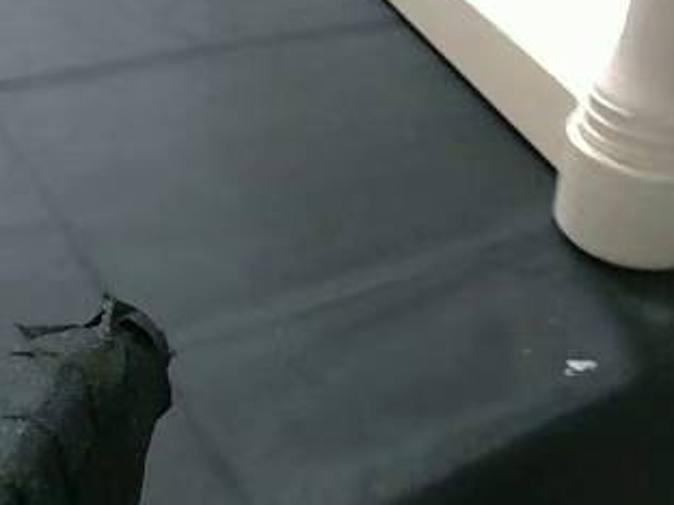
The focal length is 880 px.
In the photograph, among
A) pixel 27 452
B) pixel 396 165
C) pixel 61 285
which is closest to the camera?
pixel 27 452

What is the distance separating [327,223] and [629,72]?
0.372 feet

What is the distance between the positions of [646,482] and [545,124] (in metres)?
0.146

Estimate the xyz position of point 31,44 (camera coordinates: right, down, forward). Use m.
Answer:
(-0.148, -0.101, 0.432)

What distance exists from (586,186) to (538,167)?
0.064m

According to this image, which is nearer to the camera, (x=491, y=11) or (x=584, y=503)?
(x=584, y=503)

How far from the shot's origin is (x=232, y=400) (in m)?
0.244

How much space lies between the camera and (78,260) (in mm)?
294

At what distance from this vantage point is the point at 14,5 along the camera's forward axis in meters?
0.474

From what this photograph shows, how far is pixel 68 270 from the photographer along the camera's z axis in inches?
11.34

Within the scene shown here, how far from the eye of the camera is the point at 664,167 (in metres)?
0.272

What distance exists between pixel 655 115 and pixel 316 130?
0.148 m

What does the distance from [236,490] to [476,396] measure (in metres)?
0.072

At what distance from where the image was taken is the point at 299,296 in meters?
0.280

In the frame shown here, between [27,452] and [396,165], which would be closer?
[27,452]

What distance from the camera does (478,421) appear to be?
0.239 m

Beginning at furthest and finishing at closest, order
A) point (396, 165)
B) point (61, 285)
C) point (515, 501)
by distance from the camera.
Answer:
point (396, 165) > point (61, 285) > point (515, 501)

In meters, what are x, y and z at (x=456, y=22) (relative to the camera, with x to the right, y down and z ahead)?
(0.055, -0.108, 0.409)

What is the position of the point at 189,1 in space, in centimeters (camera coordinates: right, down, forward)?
(-8.2, -13.9, 48.8)

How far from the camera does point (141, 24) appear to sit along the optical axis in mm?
457

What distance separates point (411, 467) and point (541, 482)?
0.123 ft

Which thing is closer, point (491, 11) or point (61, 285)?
point (61, 285)

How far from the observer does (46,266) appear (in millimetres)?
290
